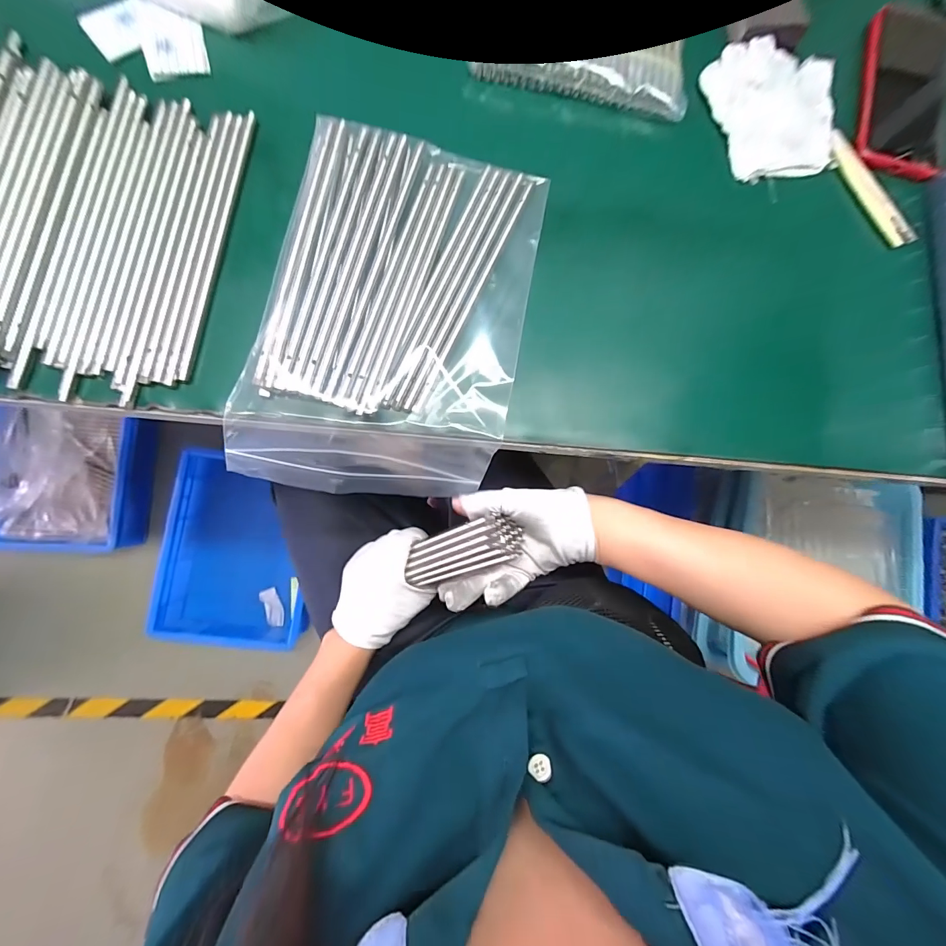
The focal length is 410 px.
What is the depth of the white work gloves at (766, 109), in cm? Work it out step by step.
Edge pixels: (766, 35), (766, 178)
Physical span ≈ 12.7 cm
Span in pixels = 178 − 35 = 143 px
Distance from the camera = focal length × physical span ÷ span in pixels = 410 × 12.7 ÷ 143 = 36.4 cm
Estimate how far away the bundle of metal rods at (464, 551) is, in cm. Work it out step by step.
Edge pixels: (403, 573), (521, 529)
Physical span ≈ 11.6 cm
Span in pixels = √((521 − 403)² + (573 − 529)²) = 126 px
Distance from the camera = focal length × physical span ÷ span in pixels = 410 × 11.6 ÷ 126 = 37.7 cm
